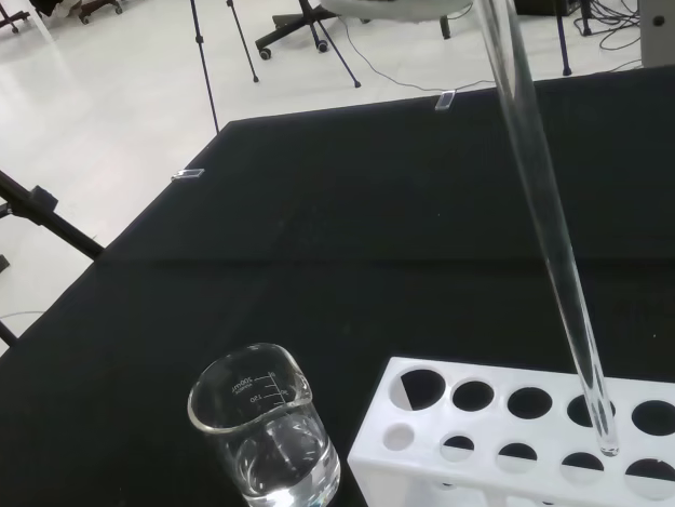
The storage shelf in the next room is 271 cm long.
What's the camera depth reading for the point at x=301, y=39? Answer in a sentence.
Relative to the camera, the point at x=301, y=39 sits at a depth of 144.2 inches.

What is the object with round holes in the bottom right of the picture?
It is a white test tube rack.

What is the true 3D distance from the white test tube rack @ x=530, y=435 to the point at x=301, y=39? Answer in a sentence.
In the real scene, the white test tube rack @ x=530, y=435 and the point at x=301, y=39 are separated by 141.5 inches, point to point.

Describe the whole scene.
A table covered in black cloth holds a glass beaker of clear liquid and a white object with rows of round holes. A clear glass rod or tube reaches down from the top of the view. Behind the table is a pale floor with chair bases, thin dark stand legs and cables.

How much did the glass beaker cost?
Can't tell from the photo.

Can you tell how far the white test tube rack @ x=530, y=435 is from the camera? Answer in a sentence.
The estimated depth of the white test tube rack @ x=530, y=435 from the camera is 12.3 inches.

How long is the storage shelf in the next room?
The storage shelf in the next room is 271 cm long.

